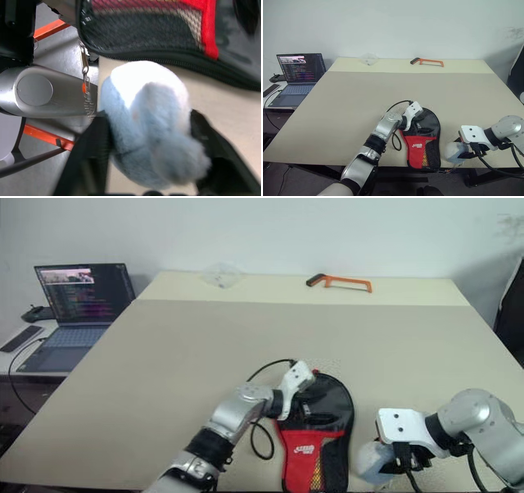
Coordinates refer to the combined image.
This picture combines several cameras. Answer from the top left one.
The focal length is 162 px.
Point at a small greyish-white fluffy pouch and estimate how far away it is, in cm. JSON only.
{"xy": [147, 118], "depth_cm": 6.9}
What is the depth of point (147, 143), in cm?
6.9
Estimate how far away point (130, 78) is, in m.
0.086
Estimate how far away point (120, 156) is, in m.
0.078
